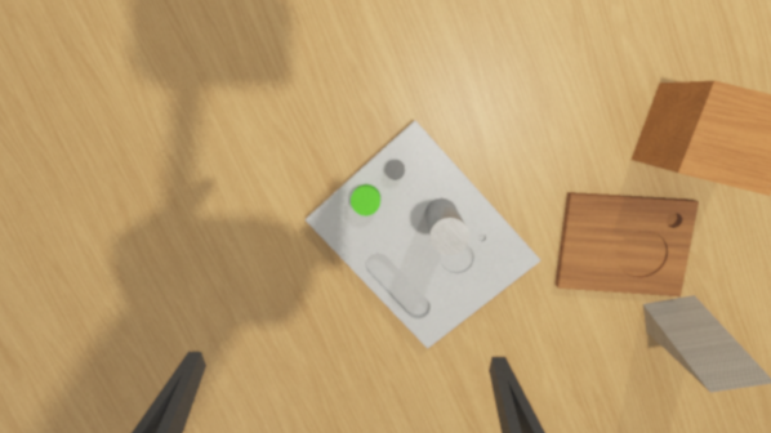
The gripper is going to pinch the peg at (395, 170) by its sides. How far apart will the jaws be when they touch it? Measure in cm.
1.6
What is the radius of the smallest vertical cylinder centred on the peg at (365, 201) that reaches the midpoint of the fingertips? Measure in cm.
2.2
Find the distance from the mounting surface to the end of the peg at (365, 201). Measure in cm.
1.2
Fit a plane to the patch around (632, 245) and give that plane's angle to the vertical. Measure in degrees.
89
